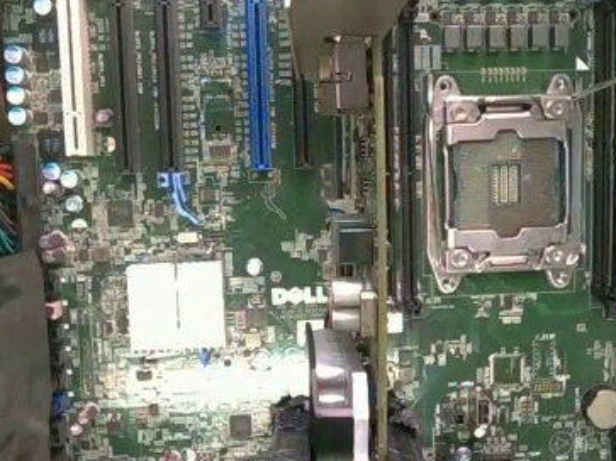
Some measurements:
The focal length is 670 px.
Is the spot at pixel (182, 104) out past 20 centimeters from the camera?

Yes

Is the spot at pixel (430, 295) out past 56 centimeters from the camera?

No

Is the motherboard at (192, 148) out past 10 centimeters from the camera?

Yes

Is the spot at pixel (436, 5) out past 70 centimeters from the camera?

No

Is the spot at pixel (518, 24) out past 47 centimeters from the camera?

No

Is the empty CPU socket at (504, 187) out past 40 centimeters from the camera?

No

